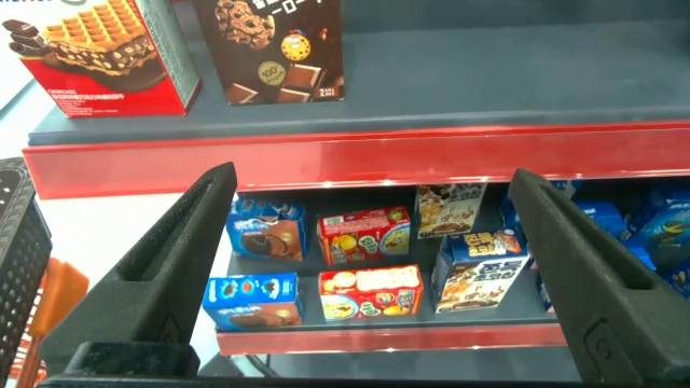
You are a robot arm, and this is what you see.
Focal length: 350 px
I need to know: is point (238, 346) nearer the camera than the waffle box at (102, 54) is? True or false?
false
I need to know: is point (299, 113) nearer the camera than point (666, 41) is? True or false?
true
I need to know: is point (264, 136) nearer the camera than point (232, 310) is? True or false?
true
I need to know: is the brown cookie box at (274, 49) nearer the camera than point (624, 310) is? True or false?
false
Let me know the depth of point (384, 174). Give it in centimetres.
roughly 24.9 centimetres
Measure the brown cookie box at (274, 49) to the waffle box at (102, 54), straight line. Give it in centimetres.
roughly 10.7 centimetres
